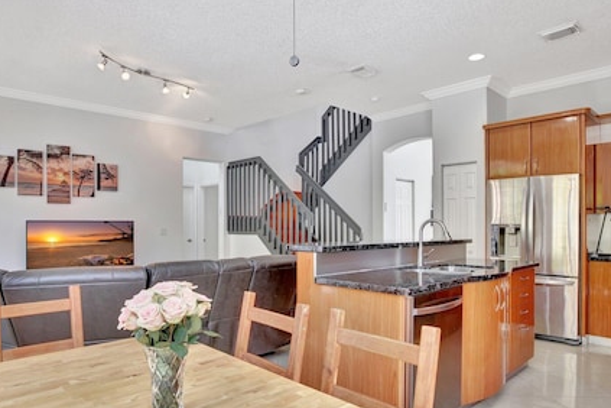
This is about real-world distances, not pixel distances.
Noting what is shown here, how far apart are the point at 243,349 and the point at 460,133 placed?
4.57 meters

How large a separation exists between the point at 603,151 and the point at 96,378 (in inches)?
208

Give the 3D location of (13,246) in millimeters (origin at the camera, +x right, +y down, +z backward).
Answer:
(-3762, 547, -5284)

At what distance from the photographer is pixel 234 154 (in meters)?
7.86

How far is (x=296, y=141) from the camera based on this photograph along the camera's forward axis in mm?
7222

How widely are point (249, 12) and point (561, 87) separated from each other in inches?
148

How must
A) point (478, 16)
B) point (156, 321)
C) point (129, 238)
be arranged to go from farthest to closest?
point (129, 238) → point (478, 16) → point (156, 321)

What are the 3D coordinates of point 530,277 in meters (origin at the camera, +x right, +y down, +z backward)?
(1.86, 0.62, -3.76)

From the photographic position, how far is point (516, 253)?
498 centimetres

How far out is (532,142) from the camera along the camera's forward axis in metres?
5.00

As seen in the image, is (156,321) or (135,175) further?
(135,175)

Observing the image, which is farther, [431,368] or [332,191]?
[332,191]

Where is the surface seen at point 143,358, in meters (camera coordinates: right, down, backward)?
(-0.61, 0.58, -1.56)

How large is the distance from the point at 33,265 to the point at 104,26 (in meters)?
3.31

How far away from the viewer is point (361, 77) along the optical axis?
5.12 m

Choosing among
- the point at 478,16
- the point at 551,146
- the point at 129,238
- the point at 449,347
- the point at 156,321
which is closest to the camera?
the point at 156,321

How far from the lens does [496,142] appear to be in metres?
5.25

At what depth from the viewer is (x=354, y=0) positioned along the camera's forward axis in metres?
3.47

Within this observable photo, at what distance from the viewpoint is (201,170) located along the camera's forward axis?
31.4 feet

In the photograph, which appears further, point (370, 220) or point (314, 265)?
point (370, 220)

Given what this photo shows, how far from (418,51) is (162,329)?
4.06 metres

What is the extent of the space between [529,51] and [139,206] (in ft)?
17.4

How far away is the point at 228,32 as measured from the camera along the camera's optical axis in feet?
12.9
